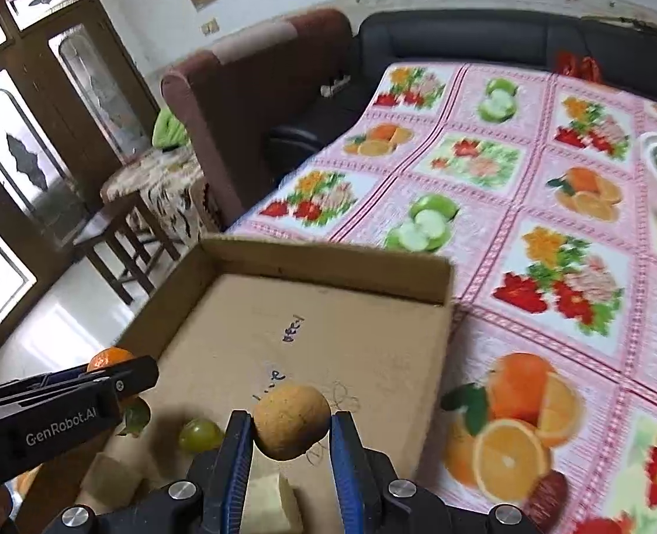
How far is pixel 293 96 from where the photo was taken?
1.394 m

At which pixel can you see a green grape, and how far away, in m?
(199, 434), 0.172 m

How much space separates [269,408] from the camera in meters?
0.113

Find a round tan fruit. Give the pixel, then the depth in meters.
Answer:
[291,421], 0.109 meters

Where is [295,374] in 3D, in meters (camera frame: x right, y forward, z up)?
(-0.020, 0.213, -0.065)

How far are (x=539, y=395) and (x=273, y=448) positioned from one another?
15.2 centimetres

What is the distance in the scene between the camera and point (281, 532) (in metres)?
0.127

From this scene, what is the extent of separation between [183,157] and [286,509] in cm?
211.3

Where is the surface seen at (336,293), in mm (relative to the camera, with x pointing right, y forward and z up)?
(6, 257, -19)

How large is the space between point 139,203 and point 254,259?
1.660 meters

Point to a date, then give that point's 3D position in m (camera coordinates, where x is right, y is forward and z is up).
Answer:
(546, 499), at (0.103, 0.116, -0.097)

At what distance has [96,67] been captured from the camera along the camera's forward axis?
2249 millimetres

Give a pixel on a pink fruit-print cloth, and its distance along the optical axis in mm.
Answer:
(571, 253), 233 mm

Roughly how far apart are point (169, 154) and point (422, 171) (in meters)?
2.182

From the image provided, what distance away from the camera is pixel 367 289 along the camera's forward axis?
25.1cm

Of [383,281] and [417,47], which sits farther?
[417,47]

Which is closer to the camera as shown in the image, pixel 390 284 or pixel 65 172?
pixel 390 284

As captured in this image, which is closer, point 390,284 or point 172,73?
point 390,284

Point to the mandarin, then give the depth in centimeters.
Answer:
(107,358), 17.2 centimeters

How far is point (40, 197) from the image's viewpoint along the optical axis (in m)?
2.155

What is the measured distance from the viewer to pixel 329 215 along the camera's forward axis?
1.104ft

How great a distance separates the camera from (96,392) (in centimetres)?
10.5

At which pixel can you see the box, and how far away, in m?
(326, 272), 0.258 m
